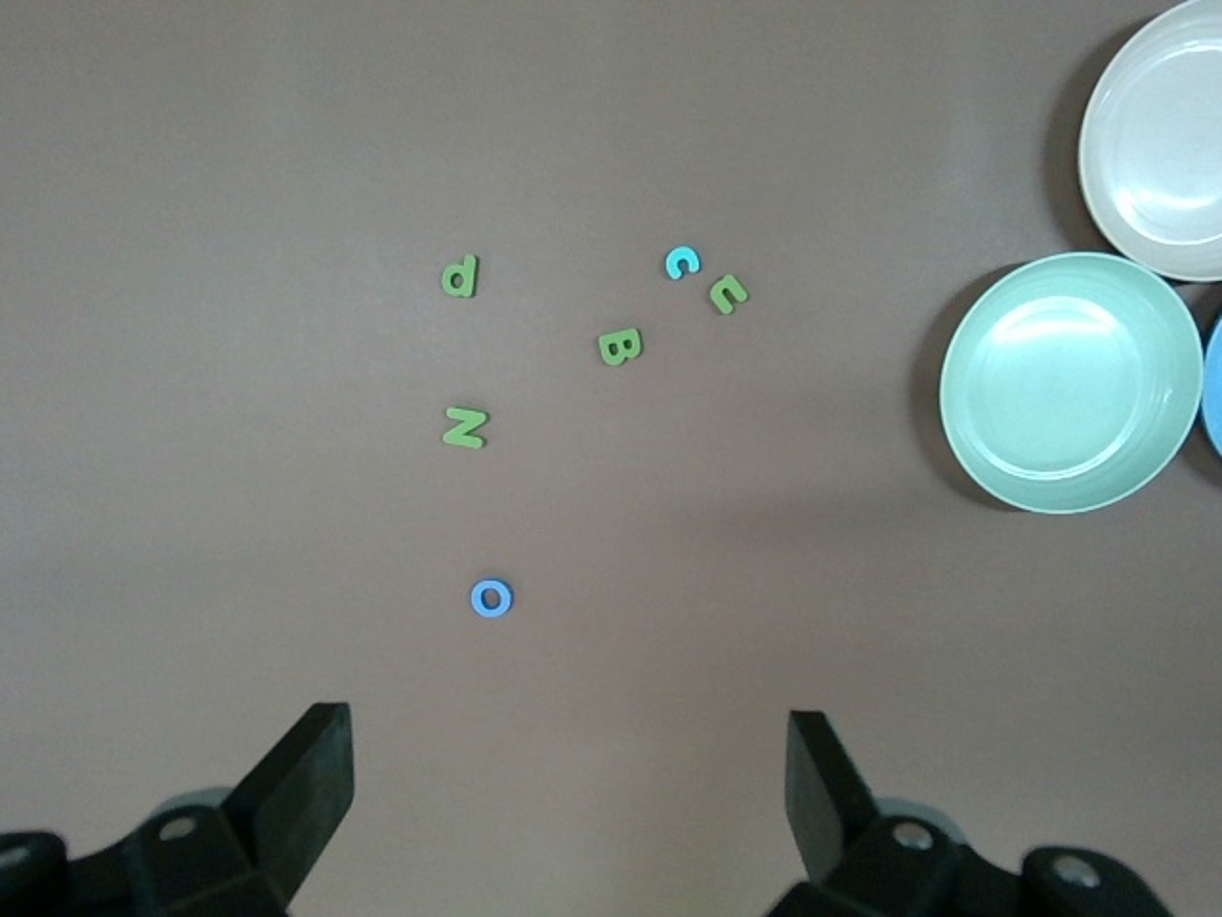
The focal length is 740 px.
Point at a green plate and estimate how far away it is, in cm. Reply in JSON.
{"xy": [1072, 371], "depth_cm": 57.5}
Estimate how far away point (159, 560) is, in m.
0.617
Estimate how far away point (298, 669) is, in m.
0.630
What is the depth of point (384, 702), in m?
0.633
